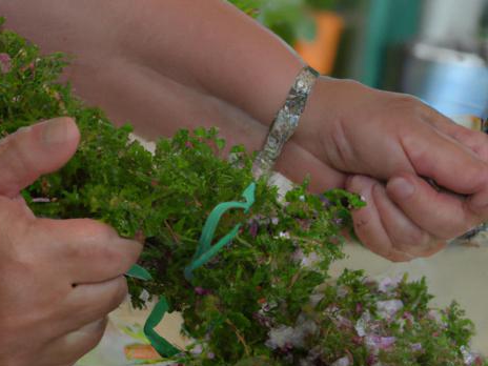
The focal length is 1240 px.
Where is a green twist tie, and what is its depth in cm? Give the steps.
Location: (211, 229)
Endpoints: (185, 278), (253, 183)
Apparent size = √((253 - 185)² + (278 - 183)²) = 117 px
True size ≈ 6.0 cm
Depth = focal length × true size / apparent size = 1240 × 6.0 / 117 = 63.6 cm
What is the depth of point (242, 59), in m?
0.85
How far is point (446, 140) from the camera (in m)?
0.78
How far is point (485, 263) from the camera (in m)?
0.82
